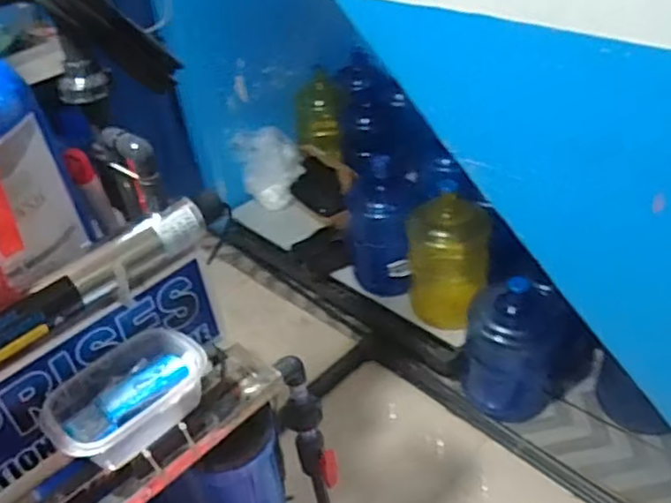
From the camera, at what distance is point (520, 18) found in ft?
4.05

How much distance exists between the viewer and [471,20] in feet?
4.29

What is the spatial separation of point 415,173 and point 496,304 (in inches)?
27.30

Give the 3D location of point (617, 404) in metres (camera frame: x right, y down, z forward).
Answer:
(0.857, 0.466, 1.910)

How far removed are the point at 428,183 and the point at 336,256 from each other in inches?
17.24

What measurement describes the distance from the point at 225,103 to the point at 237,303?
2.529ft

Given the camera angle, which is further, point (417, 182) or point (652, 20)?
point (417, 182)

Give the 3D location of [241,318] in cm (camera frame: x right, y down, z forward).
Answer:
(-34.3, 24.3, 229.2)

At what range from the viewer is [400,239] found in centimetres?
201.5

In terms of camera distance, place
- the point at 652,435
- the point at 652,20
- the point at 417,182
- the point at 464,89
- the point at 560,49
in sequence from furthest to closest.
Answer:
the point at 417,182
the point at 652,435
the point at 464,89
the point at 560,49
the point at 652,20

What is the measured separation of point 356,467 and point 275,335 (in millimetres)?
517

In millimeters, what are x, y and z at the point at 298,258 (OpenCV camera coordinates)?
(-135, 24, 2318)

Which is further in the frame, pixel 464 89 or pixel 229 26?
pixel 229 26

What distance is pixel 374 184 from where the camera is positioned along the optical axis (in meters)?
1.98

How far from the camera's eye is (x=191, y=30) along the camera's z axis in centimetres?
225.5

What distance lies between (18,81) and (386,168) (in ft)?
4.33

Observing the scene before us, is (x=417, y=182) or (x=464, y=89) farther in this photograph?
(x=417, y=182)

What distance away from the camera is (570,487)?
1.71 m

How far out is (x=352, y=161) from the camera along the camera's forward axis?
2.52 metres

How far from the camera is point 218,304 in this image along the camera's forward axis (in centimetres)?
236.3

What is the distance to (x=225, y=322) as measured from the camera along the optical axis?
2.25 m

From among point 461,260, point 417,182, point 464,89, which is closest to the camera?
point 464,89

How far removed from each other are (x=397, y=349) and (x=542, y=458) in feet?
1.83
